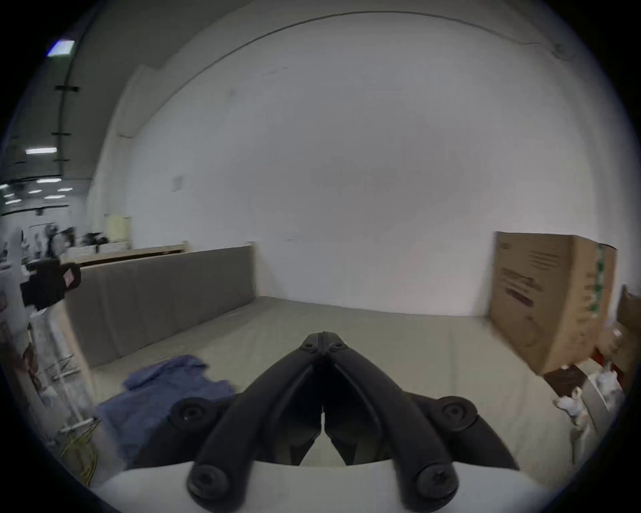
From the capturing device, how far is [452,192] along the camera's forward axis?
2.714ft

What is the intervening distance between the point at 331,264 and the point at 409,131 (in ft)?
3.001

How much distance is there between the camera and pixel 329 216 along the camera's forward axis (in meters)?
1.083

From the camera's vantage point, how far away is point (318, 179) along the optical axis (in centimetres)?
107.3

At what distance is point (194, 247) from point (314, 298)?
1269 mm

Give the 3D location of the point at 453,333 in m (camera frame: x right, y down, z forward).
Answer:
(0.622, 0.355, 0.696)

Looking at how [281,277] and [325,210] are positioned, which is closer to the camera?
[325,210]

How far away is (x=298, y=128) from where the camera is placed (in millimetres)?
1070

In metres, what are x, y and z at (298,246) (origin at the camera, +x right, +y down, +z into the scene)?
(-0.135, -0.064, 1.173)

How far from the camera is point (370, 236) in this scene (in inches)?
40.05

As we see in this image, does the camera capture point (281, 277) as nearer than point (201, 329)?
No

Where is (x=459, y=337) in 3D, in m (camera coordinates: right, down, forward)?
(0.620, 0.360, 0.645)

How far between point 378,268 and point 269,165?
3.181 ft

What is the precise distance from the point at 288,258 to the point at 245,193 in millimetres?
585

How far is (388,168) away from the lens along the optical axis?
933mm

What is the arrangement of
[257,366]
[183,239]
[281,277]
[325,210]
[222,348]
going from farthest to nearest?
[183,239] → [281,277] → [325,210] → [222,348] → [257,366]

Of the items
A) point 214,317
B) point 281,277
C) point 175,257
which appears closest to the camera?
point 175,257

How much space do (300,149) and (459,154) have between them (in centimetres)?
96.3

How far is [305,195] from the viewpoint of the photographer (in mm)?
1113

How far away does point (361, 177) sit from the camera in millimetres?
990

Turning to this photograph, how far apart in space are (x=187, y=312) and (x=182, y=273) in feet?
0.612

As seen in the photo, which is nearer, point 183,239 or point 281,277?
point 281,277

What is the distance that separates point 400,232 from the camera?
37.67 inches
